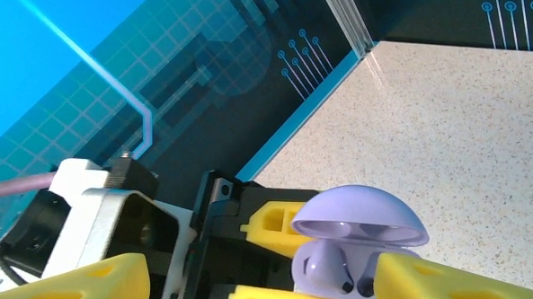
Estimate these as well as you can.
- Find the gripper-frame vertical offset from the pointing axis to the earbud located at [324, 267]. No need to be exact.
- 1in down
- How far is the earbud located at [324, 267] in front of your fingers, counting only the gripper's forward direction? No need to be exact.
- 1in
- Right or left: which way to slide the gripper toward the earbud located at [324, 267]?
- right
